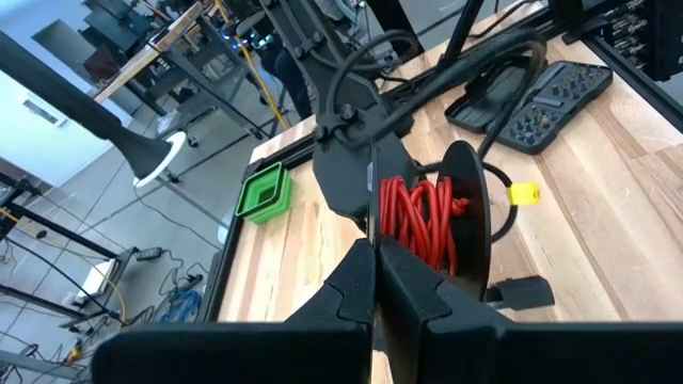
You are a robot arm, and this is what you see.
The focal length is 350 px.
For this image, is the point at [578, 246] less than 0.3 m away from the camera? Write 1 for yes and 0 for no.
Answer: 0
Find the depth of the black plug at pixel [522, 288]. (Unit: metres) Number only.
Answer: 0.24
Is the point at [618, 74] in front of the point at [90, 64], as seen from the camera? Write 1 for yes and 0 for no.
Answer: 1
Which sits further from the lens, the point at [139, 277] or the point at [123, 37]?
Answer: point at [123, 37]
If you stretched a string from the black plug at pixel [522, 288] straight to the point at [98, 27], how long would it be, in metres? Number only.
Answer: 4.45
